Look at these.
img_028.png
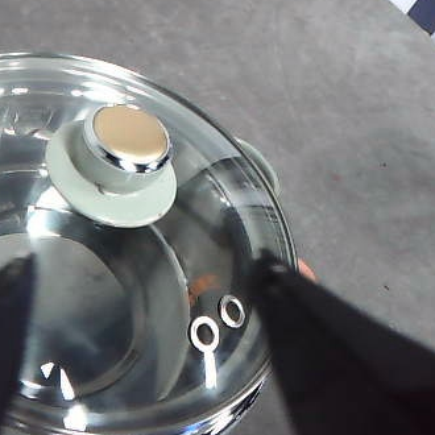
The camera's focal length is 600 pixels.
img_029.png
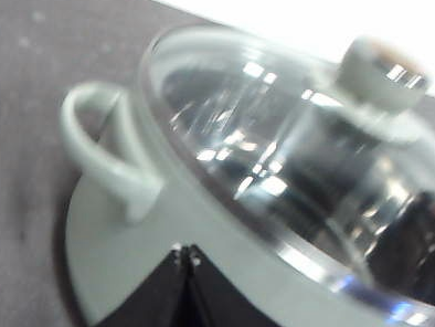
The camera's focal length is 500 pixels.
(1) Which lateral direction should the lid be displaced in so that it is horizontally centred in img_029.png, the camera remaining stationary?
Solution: left
